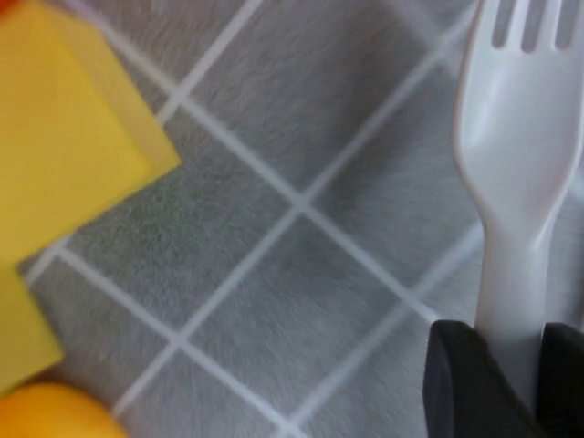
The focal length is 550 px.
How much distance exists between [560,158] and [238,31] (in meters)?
0.077

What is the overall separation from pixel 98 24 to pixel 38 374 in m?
0.092

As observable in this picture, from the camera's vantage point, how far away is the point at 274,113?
0.452 feet

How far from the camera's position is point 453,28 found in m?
0.134

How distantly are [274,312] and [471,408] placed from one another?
0.250 feet

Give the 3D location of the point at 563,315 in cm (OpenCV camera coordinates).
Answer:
(7.4, 2.4, 15.0)

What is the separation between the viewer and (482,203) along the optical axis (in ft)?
0.341

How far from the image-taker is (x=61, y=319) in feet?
0.487

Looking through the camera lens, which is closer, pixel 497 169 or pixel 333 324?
pixel 497 169

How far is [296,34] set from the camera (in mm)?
134

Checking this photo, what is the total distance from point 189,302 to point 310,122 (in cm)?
5.8

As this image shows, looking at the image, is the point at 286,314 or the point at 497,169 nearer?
the point at 497,169

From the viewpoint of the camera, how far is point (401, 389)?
0.504 feet

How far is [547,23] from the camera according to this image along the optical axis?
0.106 m

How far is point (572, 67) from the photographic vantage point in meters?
0.105

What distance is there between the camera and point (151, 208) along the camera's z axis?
0.143m

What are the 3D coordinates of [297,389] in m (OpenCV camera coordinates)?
(0.002, 0.045, 0.153)

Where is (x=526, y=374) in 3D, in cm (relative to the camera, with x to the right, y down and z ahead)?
(4.4, 2.7, 10.3)

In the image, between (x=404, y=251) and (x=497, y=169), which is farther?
(x=404, y=251)

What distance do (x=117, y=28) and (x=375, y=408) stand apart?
0.392 ft

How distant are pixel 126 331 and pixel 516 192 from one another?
0.343ft
